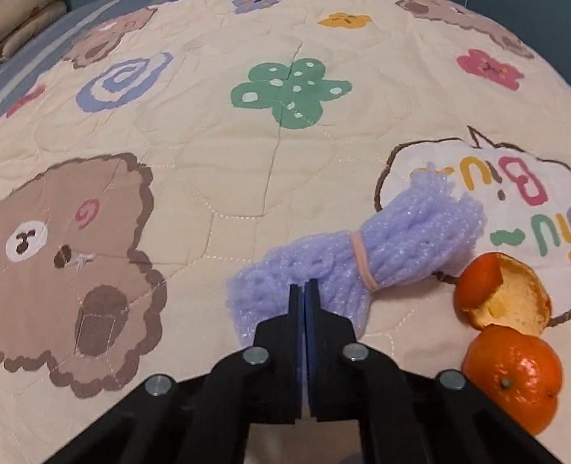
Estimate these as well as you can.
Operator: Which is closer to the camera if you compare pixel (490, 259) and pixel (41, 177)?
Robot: Pixel (490, 259) is the nearer one.
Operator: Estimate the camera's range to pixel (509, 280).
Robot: About 0.122 m from the camera.
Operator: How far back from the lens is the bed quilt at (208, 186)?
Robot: Its depth is about 0.186 m.
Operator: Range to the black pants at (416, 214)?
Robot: I can't see the black pants here.
